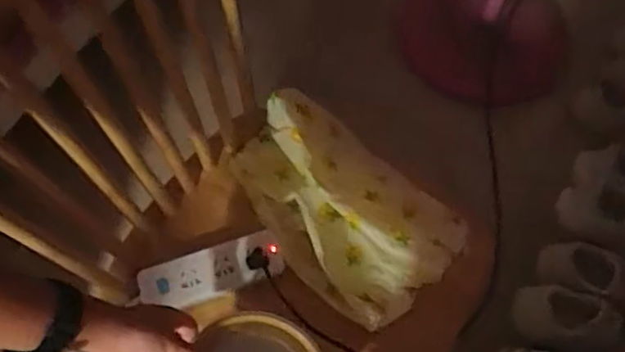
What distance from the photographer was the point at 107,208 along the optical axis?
70.7cm

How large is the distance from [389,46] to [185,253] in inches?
38.17

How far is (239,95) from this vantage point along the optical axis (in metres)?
0.888

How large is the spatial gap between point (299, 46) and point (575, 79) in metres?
0.657

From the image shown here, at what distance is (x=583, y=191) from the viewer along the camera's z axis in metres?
1.195

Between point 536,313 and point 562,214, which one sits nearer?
point 536,313

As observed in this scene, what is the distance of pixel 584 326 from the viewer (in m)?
1.007

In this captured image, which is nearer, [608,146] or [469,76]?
[608,146]

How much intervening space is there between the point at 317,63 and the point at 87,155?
3.489 ft

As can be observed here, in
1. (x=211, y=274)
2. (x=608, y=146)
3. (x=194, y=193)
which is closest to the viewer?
(x=211, y=274)

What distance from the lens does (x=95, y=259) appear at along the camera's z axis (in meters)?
0.714

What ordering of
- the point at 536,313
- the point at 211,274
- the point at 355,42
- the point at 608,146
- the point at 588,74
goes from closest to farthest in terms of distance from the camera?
1. the point at 211,274
2. the point at 536,313
3. the point at 608,146
4. the point at 588,74
5. the point at 355,42

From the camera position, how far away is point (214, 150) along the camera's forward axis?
2.803 ft

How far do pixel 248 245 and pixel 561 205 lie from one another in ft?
2.312

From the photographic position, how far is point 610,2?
1.544 meters

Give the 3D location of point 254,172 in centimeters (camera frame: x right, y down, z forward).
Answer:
(-7.5, -0.5, 84.9)

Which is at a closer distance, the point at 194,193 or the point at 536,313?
the point at 194,193

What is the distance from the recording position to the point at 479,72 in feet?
4.968

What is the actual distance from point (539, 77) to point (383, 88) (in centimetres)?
36.9

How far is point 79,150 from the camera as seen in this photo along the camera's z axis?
647 mm

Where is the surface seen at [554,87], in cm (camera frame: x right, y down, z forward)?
(53.8, -19.7, 144.9)

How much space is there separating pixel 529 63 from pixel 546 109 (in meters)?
0.111

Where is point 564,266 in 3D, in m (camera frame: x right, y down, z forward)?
(0.429, 0.154, 1.111)
